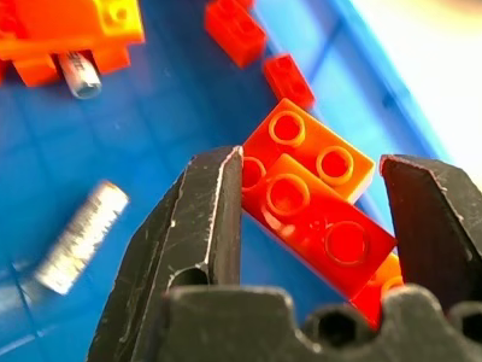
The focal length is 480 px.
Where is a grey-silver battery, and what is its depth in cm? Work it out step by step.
Position in the image: (81, 239)
Opposite edges: (48, 287), (116, 187)
Span in pixels = √((116 − 48)² + (287 − 187)²) = 121 px
Physical span ≈ 4.4 cm
Depth = focal length × physical span / span in pixels = 480 × 4.4 / 121 = 17.5 cm
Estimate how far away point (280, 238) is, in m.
0.116
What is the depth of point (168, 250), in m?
0.066
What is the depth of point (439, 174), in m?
0.086
